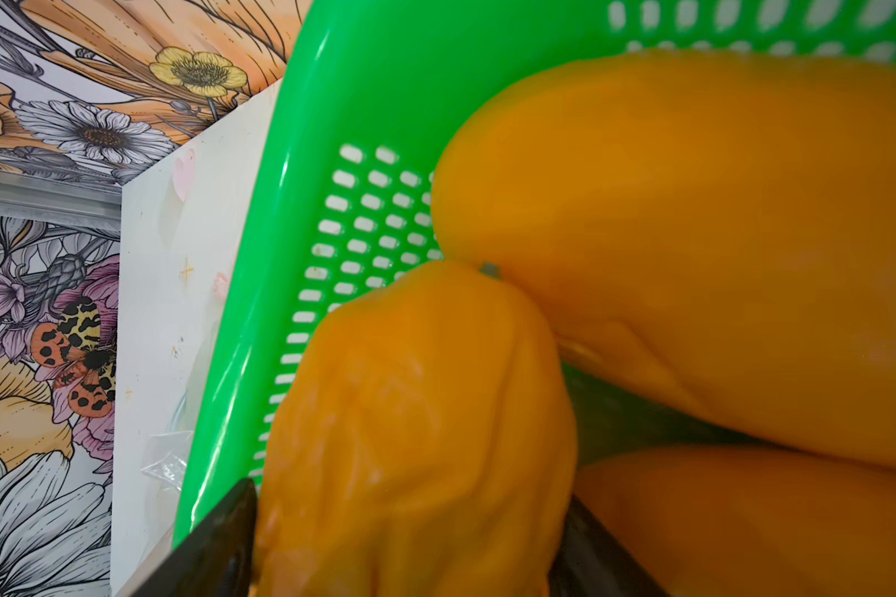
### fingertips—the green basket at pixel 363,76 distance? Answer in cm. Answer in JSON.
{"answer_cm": 10.6}

